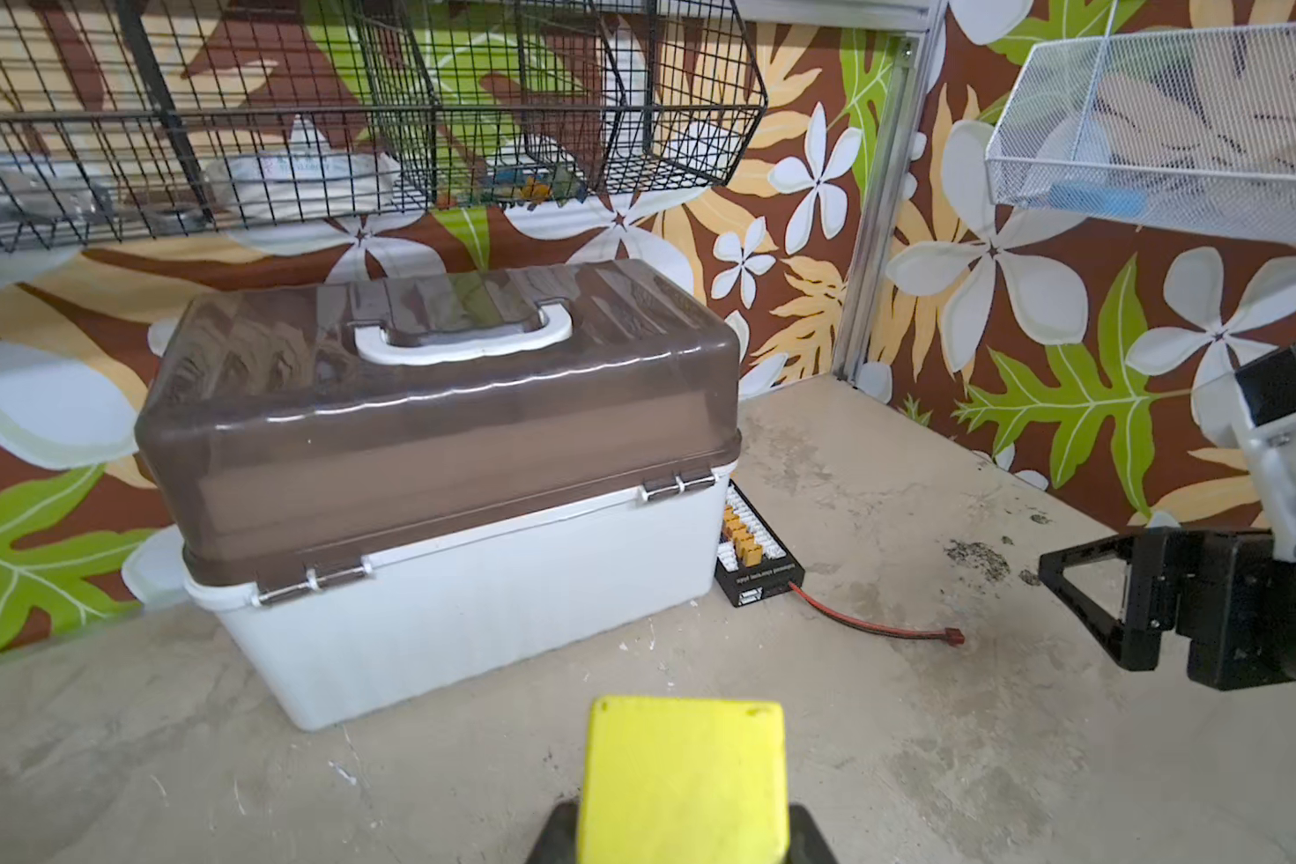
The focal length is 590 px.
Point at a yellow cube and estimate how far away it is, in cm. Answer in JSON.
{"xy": [685, 782], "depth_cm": 8.5}
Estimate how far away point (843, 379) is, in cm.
88.2
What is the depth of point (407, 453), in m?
0.314
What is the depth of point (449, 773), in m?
0.375
